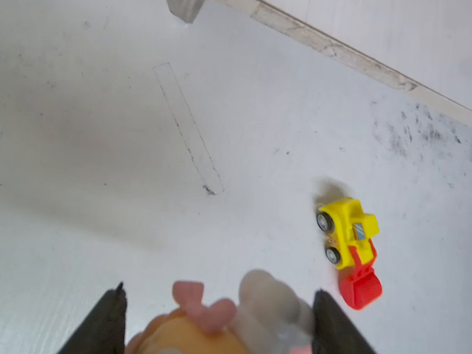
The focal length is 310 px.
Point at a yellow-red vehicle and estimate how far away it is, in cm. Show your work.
Location: (350, 227)
Opposite edges: (327, 239), (377, 225)
Span in pixels = √((377 − 327)² + (239 − 225)²) = 52 px
Real span ≈ 3.5 cm
Distance = focal length × real span ÷ span in pixels = 310 × 3.5 ÷ 52 = 20.9 cm
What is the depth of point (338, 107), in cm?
25.2
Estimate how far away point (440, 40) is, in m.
0.207
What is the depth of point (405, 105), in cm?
27.8
